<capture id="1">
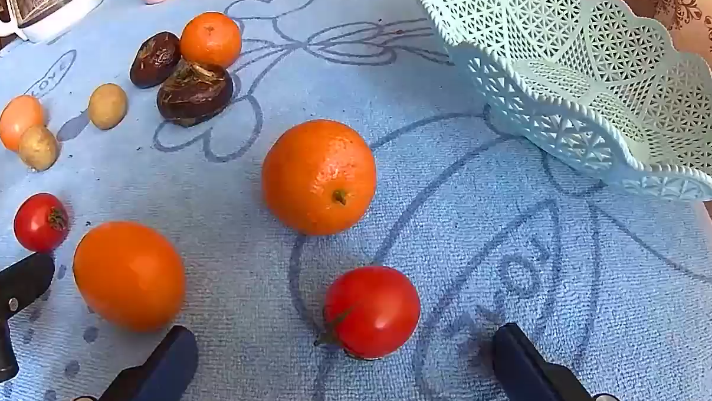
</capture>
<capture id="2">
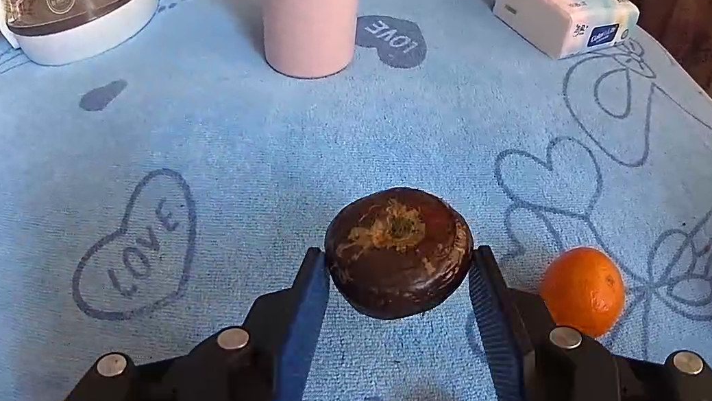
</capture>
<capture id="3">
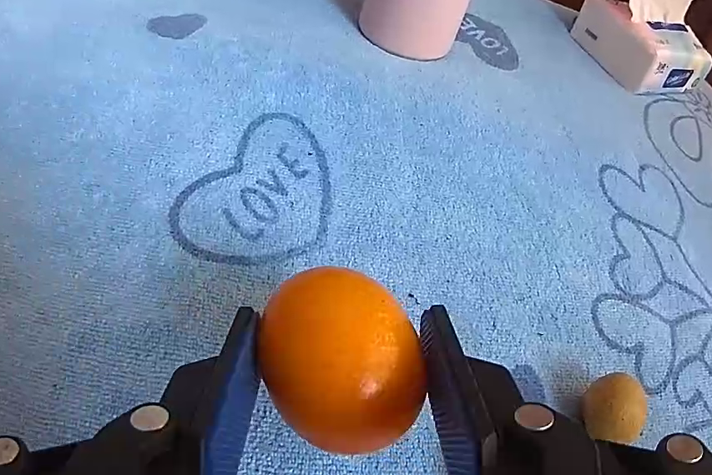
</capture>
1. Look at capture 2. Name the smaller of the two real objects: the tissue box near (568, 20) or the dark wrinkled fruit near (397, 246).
dark wrinkled fruit
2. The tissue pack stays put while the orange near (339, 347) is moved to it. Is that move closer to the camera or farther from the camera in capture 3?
farther
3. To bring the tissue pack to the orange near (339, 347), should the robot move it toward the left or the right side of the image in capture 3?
left
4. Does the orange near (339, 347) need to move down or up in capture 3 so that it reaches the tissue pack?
up
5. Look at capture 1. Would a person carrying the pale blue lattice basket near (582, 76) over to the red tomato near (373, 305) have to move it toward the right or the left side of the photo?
left
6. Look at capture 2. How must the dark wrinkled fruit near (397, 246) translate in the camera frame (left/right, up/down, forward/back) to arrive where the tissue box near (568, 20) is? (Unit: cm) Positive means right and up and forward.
[14.0, 13.2, 20.7]
